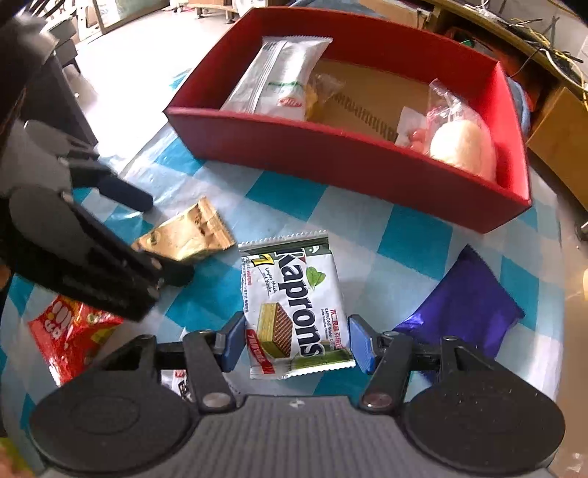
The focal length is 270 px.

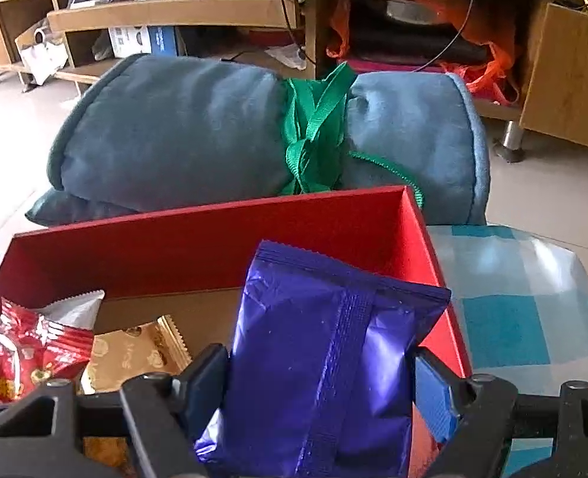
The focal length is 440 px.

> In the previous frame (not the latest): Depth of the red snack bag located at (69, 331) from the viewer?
142 millimeters
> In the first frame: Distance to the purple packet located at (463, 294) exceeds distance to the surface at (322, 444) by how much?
121 millimeters
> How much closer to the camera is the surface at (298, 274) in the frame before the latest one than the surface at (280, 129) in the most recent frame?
200 millimeters
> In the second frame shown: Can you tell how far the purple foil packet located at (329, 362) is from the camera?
128 millimeters
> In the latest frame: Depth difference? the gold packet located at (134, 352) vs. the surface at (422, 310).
101 millimeters
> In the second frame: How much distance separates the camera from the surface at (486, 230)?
320 millimeters
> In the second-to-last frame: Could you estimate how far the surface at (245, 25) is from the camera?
196 millimeters
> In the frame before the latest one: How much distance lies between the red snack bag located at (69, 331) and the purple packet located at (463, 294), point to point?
281 millimeters
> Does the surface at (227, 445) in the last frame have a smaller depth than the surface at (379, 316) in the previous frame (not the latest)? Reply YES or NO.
YES
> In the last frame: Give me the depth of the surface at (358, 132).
344 millimeters
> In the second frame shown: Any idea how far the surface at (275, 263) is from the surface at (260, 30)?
941 millimeters
